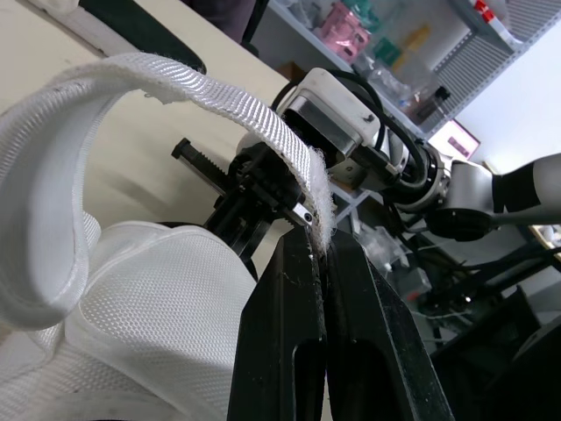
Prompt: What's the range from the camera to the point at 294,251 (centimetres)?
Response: Around 7.6 centimetres.

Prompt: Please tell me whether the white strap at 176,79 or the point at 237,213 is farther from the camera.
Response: the point at 237,213

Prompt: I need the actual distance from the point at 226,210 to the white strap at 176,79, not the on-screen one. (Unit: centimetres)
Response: They're about 15.1 centimetres apart.

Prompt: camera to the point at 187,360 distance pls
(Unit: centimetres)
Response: Roughly 10.4 centimetres from the viewpoint.

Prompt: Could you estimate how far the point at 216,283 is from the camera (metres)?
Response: Somewhere near 0.142 metres.

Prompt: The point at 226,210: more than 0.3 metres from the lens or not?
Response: no

